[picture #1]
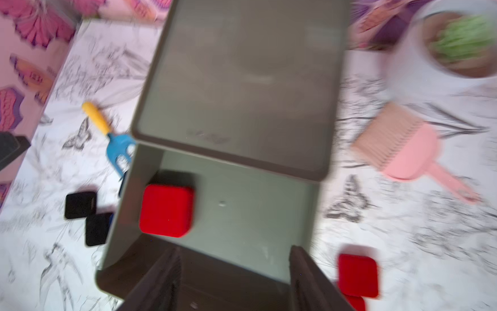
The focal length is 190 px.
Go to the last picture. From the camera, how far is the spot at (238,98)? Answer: 193 millimeters
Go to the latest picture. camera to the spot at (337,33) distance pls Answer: 195 millimeters
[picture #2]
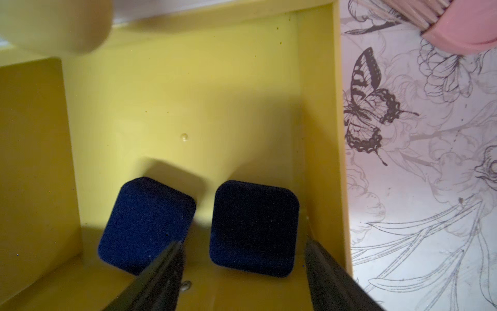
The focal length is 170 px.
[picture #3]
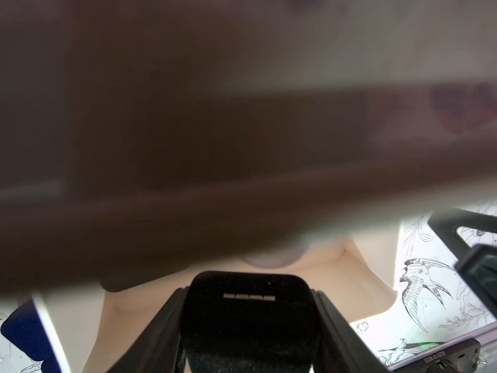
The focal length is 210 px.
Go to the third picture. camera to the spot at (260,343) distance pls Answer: 72 millimeters
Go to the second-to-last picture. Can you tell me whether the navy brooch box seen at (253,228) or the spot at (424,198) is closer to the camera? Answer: The navy brooch box seen at (253,228)
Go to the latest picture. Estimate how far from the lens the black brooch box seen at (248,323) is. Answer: 72 millimeters
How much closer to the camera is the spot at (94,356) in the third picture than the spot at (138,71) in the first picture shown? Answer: 332 millimeters
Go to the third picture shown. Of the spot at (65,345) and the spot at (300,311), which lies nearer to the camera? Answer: The spot at (300,311)
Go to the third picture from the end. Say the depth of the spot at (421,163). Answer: 360 millimeters
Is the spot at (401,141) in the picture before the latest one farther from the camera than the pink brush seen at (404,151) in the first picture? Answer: No
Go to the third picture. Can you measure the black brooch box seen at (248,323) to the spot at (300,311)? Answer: 18 millimeters
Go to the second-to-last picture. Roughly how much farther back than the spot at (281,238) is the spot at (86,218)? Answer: 28 millimeters
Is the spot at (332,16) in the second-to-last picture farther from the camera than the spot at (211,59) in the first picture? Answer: No
